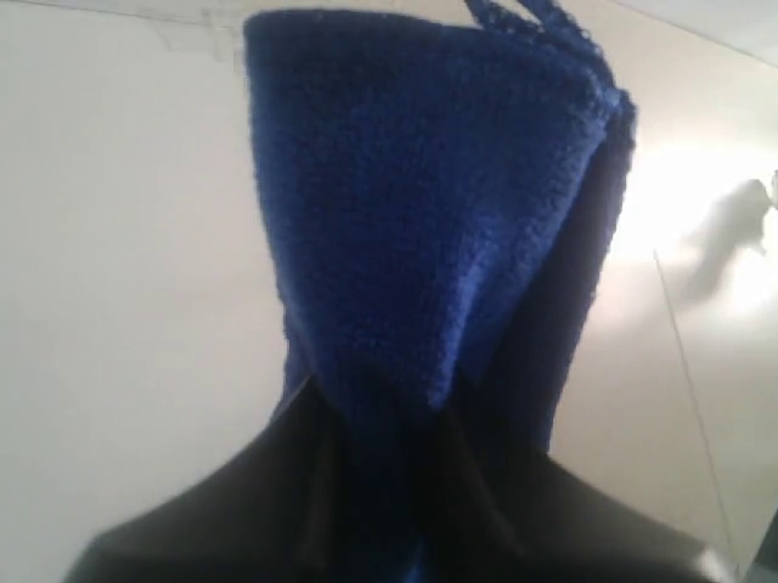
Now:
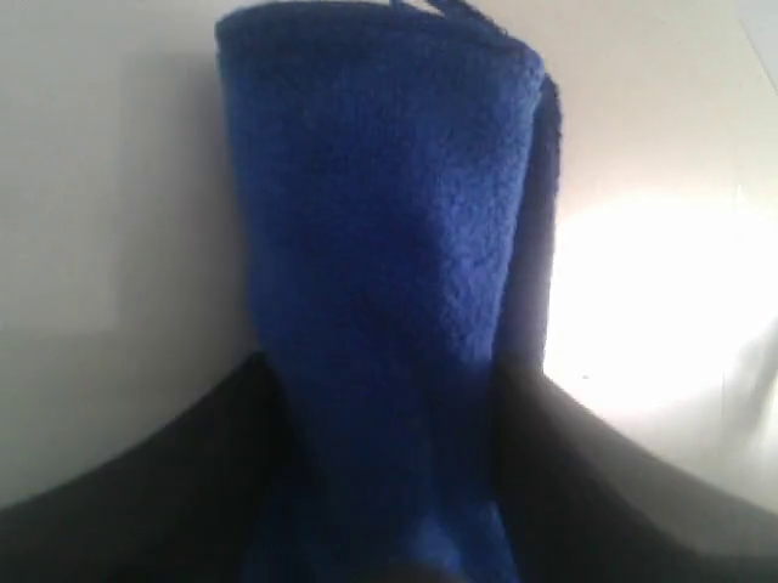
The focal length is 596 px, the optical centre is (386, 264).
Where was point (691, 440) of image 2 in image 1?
[633, 307]
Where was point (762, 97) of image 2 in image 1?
[639, 37]
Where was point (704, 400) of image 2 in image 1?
[639, 277]
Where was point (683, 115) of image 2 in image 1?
hidden
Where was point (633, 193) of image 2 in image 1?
hidden
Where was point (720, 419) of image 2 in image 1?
[666, 288]
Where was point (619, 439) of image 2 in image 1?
on the gripper
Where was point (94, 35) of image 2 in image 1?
[207, 202]
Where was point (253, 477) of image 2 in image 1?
on the gripper
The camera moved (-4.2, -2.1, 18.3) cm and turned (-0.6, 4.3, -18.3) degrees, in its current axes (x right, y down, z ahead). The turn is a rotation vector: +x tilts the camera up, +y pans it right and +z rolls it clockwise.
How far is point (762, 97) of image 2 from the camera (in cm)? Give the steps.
In image 1: (639, 37)
Lens distortion: small
With the camera's turn undone = (639, 37) rotated by (0.6, -4.3, 18.3) degrees = (646, 119)
Disparity in x = 646 − 762 = -116 px
Pixels from centre = 646 − 386 = 260 px
Depth = (focal length × move right − pixels from centre × move ahead) ÷ disparity = (596 × (-4.2) − 260 × 18.3) ÷ (-116) = (-2503.2 − 4758) ÷ (-116) = -7261.2 ÷ (-116) = 62.6 cm
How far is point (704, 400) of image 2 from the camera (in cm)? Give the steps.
In image 1: (639, 277)
Lens distortion: small
With the camera's turn undone = (639, 277) rotated by (0.6, -4.3, 18.3) degrees = (573, 340)
Disparity in x = 573 − 704 = -131 px
Pixels from centre = 573 − 386 = 187 px
Depth = (focal length × move right − pixels from centre × move ahead) ÷ disparity = (596 × (-4.2) − 187 × 18.3) ÷ (-131) = (-2503.2 − 3422.1) ÷ (-131) = -5925.3 ÷ (-131) = 45.2 cm
